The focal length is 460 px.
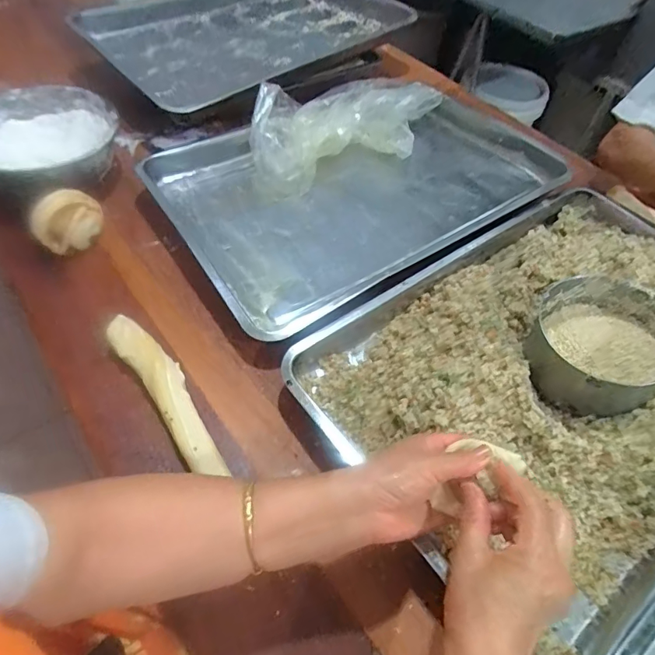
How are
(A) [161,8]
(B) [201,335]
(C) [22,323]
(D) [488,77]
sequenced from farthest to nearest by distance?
(D) [488,77]
(C) [22,323]
(A) [161,8]
(B) [201,335]

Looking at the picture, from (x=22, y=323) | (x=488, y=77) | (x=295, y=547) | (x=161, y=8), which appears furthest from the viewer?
(x=488, y=77)

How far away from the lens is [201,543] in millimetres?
324

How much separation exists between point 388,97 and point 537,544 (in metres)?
0.75

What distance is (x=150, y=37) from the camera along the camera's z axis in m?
0.95

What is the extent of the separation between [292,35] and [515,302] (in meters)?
0.83

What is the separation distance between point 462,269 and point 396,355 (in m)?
0.17

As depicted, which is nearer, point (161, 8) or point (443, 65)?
point (161, 8)

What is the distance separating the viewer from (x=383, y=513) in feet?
1.12

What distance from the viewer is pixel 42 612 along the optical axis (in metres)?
0.29

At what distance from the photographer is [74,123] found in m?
0.77

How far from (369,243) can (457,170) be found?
0.25 meters

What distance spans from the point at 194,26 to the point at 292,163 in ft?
1.69

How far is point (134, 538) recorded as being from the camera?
0.31 meters

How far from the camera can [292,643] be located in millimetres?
391

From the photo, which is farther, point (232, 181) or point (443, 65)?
point (443, 65)

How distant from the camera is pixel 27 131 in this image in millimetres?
766

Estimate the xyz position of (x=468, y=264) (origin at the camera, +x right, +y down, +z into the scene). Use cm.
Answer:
(19.5, -8.6, 63.8)

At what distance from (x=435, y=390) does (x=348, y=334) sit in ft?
0.41

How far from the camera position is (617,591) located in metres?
0.42

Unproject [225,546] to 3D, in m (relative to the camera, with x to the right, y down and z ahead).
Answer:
(-0.072, 0.155, 0.328)

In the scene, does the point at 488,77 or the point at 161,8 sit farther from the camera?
the point at 488,77

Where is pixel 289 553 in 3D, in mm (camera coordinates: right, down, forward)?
(-28, 166, 339)
